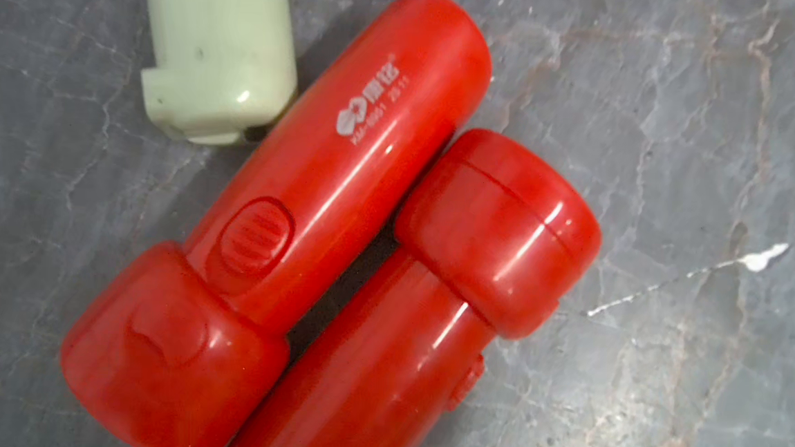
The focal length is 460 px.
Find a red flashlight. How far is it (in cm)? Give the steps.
Location: (176, 350)
Opposite edges: (110, 431), (463, 11)
Apparent size = √((463 − 110)² + (431 − 11)²) = 549 px
Real size ≈ 11.9 cm
Depth = focal length × real size ÷ apparent size = 460 × 11.9 ÷ 549 = 10.0 cm
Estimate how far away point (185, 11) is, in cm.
11.4
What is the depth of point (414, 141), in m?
0.11
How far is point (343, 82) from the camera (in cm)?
11.0
